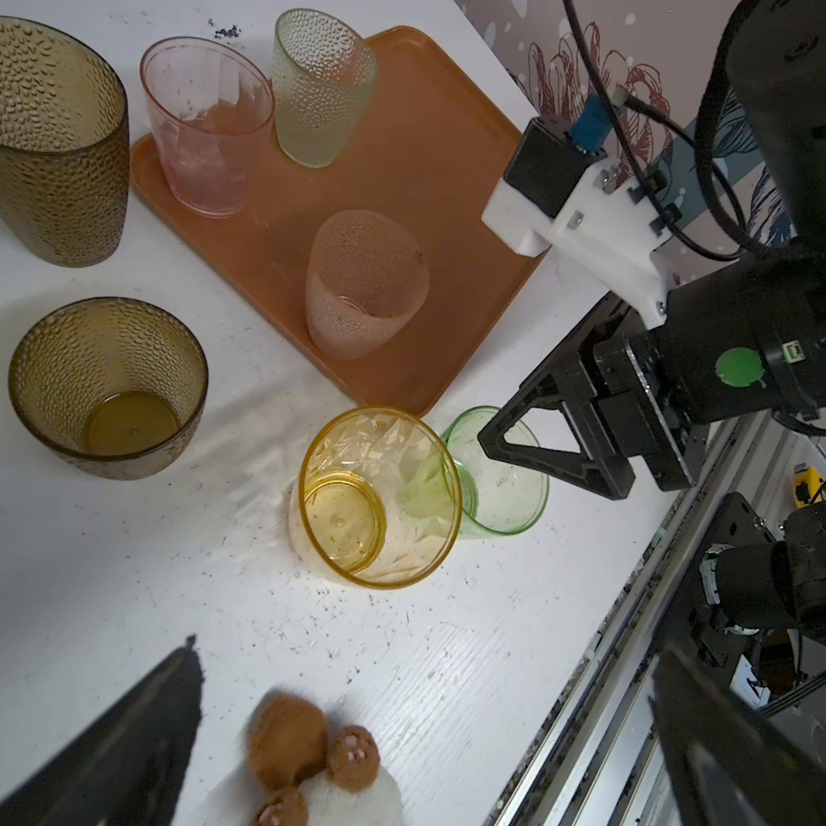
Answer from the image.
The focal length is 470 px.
(1) Which half of the photo, left or right, would you crop off to keep the dark brown dimpled tumbler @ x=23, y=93?
Solution: right
(2) Is the dark brown dimpled tumbler's pixel x-coordinate greater than half the image width?
Solution: no
